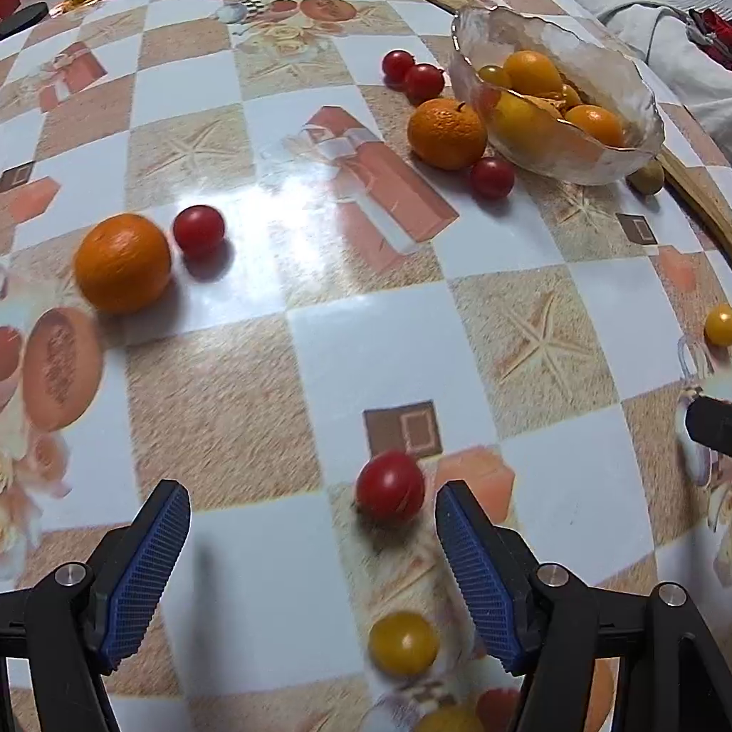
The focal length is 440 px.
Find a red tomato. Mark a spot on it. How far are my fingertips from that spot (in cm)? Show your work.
Where the fingertips would meet: at (311, 486), depth ≈ 13.1 cm
Red tomato: at (392, 484), depth ≈ 12.3 cm
Ahead = object depth - fingertip depth = 12.3 - 13.1 = -0.8 cm
Right of the fingertips ≈ 2.4 cm
Down from the fingertips ≈ -0.2 cm
Straight-line distance = √(ahead² + right² + down²) = √((-0.8)² + 2.4² + (-0.2)²) = 2.5 cm
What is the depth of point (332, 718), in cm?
11.5
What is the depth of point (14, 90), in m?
0.227
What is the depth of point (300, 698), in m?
0.118
